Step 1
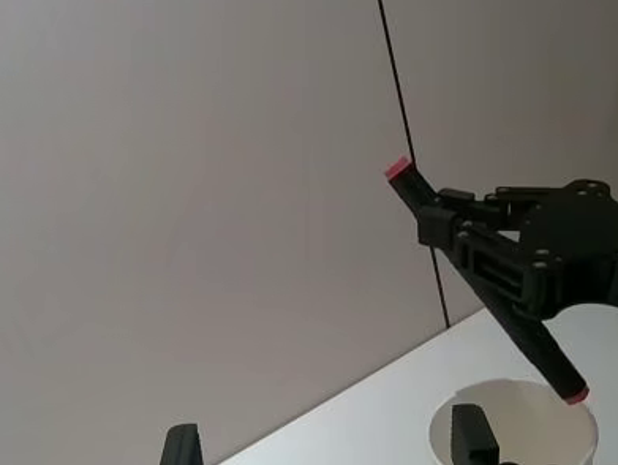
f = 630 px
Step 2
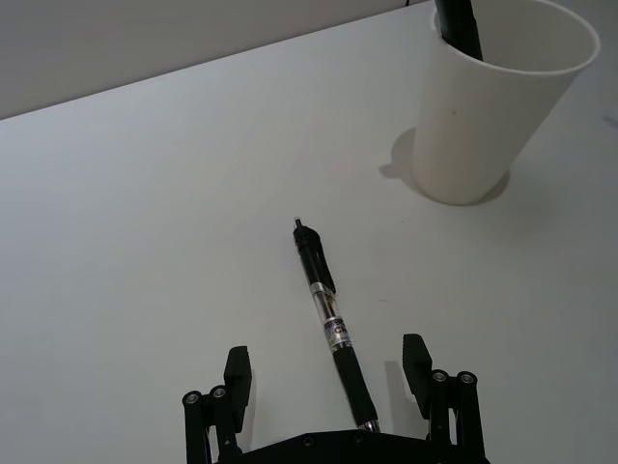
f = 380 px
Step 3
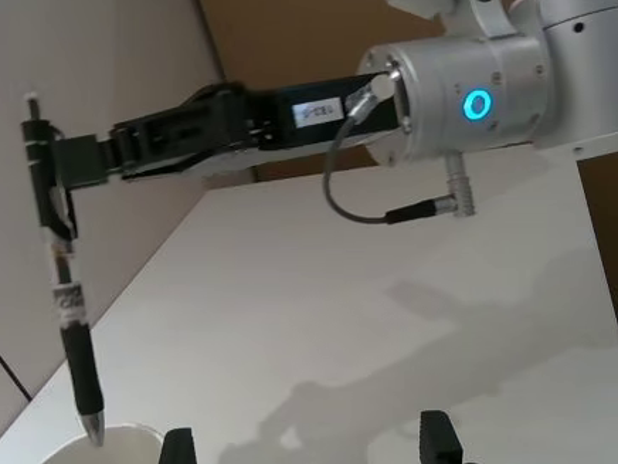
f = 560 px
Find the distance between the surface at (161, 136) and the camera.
0.200 meters.
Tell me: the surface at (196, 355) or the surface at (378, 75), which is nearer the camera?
The surface at (378, 75).
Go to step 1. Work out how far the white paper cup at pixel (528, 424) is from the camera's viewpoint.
0.353 meters.
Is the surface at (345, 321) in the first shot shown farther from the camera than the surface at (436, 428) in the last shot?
Yes.
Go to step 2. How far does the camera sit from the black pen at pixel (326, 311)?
0.214 meters.
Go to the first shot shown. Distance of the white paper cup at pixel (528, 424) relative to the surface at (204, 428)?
0.265 meters.
